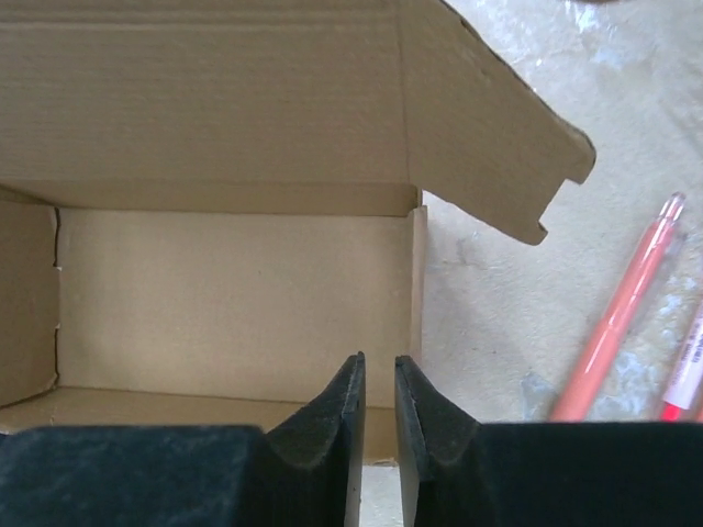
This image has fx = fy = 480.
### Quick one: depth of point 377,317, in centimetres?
21.3

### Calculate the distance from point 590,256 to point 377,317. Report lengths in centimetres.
9.5

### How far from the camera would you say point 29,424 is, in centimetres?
20.2

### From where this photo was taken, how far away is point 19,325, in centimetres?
21.9

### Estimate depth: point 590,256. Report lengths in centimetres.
19.3

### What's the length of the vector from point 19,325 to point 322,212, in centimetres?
14.2

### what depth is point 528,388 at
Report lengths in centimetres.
20.0

